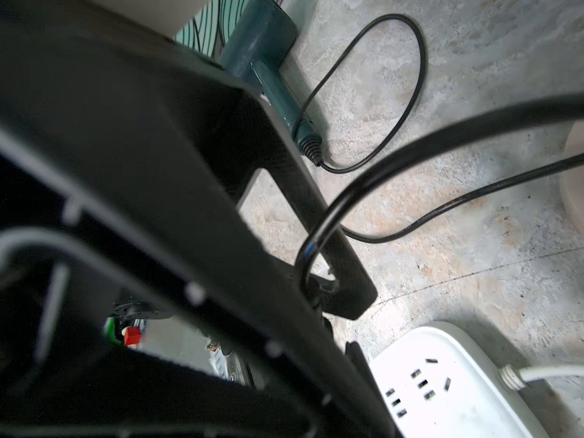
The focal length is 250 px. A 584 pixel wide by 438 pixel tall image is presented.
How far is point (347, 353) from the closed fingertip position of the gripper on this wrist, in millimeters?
15

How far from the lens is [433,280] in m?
0.18

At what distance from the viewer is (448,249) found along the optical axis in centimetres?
17.8

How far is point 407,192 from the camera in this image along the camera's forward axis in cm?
20.8

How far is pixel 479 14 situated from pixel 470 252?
18.0cm

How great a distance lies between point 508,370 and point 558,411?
0.03 m

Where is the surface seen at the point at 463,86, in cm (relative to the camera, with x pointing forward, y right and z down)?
(18.5, 13.9, -10.0)

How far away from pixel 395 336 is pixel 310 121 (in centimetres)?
22.9

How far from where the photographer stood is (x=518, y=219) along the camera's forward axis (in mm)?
149

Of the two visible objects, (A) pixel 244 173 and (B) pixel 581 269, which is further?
(B) pixel 581 269

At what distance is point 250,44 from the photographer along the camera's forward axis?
0.35 m

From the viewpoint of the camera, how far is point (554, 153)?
13.9 centimetres

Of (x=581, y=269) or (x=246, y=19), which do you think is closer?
(x=581, y=269)

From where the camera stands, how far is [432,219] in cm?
18.9

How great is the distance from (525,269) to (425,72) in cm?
17.0

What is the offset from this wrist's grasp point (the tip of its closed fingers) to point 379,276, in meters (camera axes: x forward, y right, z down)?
(0.122, 0.070, -0.001)

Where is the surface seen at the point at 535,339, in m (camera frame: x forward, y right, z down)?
(0.136, 0.148, 0.069)

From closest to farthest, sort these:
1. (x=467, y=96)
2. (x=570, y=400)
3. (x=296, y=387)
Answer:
(x=296, y=387), (x=570, y=400), (x=467, y=96)

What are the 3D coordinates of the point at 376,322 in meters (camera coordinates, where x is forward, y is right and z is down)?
(0.213, 0.076, 0.086)

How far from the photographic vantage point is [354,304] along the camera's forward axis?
0.09 metres

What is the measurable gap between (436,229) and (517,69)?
0.12 meters

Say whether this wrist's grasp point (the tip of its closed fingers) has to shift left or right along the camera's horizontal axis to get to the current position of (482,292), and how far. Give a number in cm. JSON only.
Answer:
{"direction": "right", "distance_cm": 12.2}

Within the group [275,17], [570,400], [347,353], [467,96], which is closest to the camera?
[347,353]

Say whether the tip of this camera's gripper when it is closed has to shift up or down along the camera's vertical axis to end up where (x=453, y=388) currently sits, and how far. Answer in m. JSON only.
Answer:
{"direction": "down", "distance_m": 0.046}

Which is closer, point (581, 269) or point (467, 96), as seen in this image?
point (581, 269)

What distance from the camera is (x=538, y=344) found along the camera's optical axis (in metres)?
0.13

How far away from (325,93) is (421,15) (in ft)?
0.39
